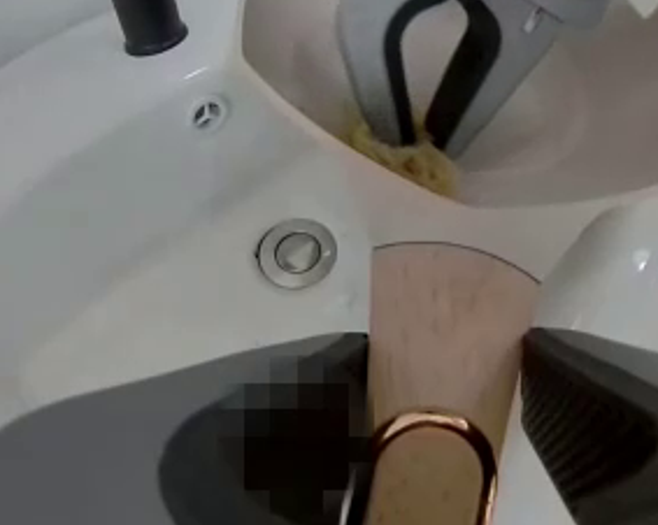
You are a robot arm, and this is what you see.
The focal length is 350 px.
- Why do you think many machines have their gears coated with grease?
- Grease reduces friction and wear between the moving teeth.
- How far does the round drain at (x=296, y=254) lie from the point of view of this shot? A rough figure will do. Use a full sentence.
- The distance from the camera to the round drain at (x=296, y=254) is 11 inches.
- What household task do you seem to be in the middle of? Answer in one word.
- Washing
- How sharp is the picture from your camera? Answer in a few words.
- Somewhat soft and blurry
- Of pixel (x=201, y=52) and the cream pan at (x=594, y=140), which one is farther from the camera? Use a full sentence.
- In terms of distance to the camera, between the cream pan at (x=594, y=140) and pixel (x=201, y=52) the larger belongs to pixel (x=201, y=52).
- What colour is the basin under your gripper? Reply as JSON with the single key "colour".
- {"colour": "white"}
